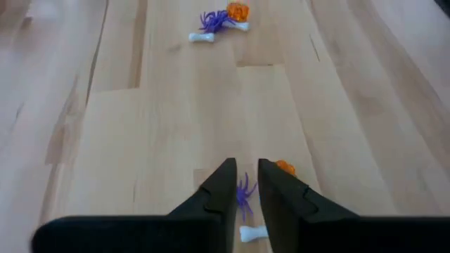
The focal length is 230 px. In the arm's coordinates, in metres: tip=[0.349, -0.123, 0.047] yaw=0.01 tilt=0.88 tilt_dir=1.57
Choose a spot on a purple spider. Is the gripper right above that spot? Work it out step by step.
Purple spider: at (245, 193)
Where the gripper would land: (241, 195)
Gap right in the image: about 0.003 m
Gap up in the image: about 0.001 m
Image right, in the arm's axes = (cos(yaw), sin(yaw)) = (cos(0.01), sin(0.01)) = (1.000, 0.010)
Image up, in the arm's axes = (-sin(yaw), cos(yaw)) = (-0.010, 1.000)
Move = gap right * image right + gap up * image up = 0.003 * (1.000, 0.010) + 0.001 * (-0.010, 1.000) = (0.003, 0.001) m
Target = tip + move = (0.349, -0.123) + (0.003, 0.001) = (0.352, -0.122) m
Length of the move = sqrt(0.003^2 + 0.001^2) = 0.003 m
Lined up (within 0.02 m)? 0.003 < 0.02, so yes
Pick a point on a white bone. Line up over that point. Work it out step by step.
White bone: at (252, 234)
Where the gripper would land: (241, 195)
Gap right in the image: about 0.007 m
Gap up in the image: about -0.024 m
Image right, in the arm's axes = (cos(yaw), sin(yaw)) = (cos(0.01), sin(0.01)) = (1.000, 0.010)
Image up, in the arm's axes = (-sin(yaw), cos(yaw)) = (-0.010, 1.000)
Move = gap right * image right + gap up * image up = 0.007 * (1.000, 0.010) + (-0.024) * (-0.010, 1.000) = (0.007, -0.024) m
Target = tip + move = (0.349, -0.123) + (0.007, -0.024) = (0.356, -0.147) m
Length of the move = sqrt(0.007^2 + (-0.024)^2) = 0.025 m
Lined up already (within 0.02 m)? 0.025 >= 0.02, so no
